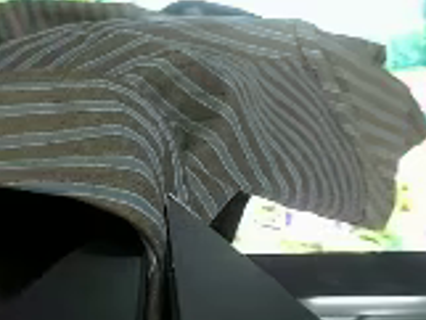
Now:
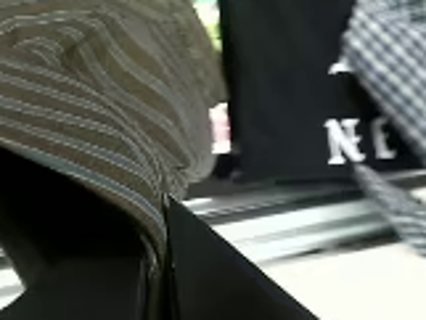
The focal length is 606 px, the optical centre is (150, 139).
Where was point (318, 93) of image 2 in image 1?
out of view
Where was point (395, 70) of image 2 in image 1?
out of view
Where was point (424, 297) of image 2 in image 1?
out of view
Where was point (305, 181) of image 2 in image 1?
out of view
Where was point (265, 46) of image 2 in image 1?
out of view
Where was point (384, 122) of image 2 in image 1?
out of view
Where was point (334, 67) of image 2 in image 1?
out of view
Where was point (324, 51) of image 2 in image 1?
out of view
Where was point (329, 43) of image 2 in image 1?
out of view
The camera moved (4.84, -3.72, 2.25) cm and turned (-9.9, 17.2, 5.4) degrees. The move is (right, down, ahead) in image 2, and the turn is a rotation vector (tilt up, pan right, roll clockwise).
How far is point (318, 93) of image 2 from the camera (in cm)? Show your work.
Same point in image 1: out of view, so can't triangulate
Depth by eye ≈ 55.5 cm
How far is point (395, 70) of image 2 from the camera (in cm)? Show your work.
Same point in image 1: out of view, so can't triangulate
Depth by eye ≈ 53.3 cm
